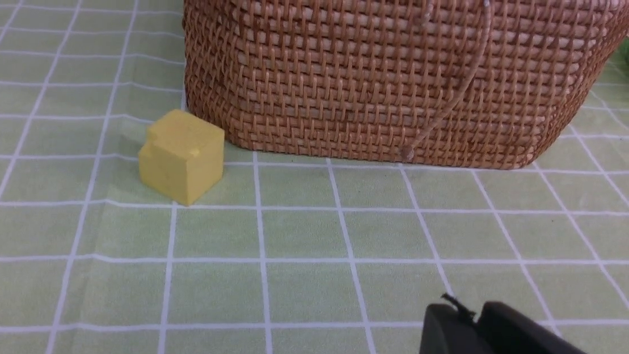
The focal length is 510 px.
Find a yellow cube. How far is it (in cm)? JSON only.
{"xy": [182, 154], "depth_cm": 27.0}
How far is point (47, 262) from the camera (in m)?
0.253
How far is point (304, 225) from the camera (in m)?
0.289
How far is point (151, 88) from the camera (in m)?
0.370
